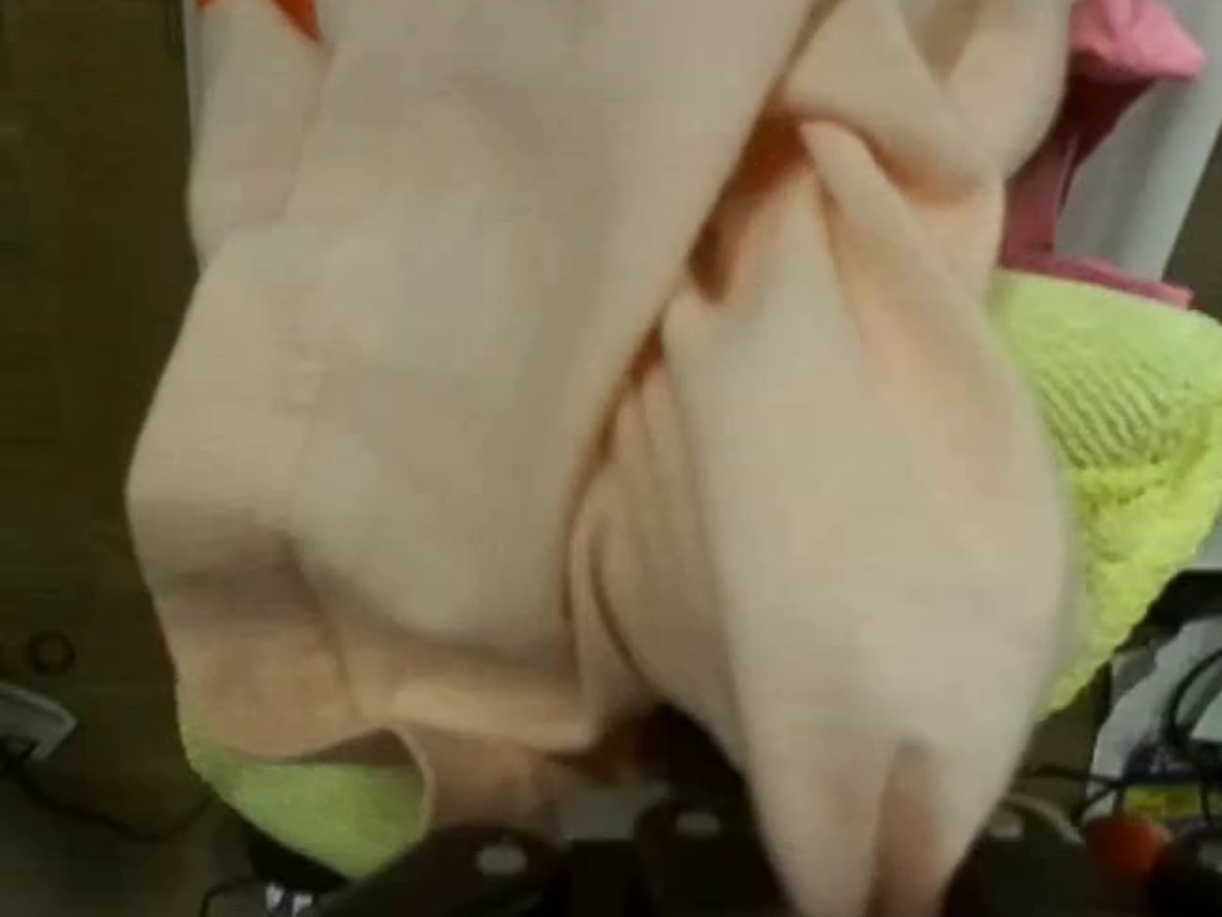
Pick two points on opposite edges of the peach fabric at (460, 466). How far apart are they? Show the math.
True size ≈ 8.9 cm
Endpoints: (132, 466), (1055, 466)
Size in the image = 1055 - 132 = 923 px
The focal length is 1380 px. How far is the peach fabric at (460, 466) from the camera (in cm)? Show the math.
Depth = focal length * true size / size in the image = 1380 * 8.9 / 923 = 13.3 cm
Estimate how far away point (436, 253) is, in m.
0.131
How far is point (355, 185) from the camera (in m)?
0.133
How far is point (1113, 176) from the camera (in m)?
0.387
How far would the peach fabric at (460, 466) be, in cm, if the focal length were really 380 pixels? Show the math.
Depth = focal length * true size / size in the image = 380 * 8.9 / 923 = 3.7 cm
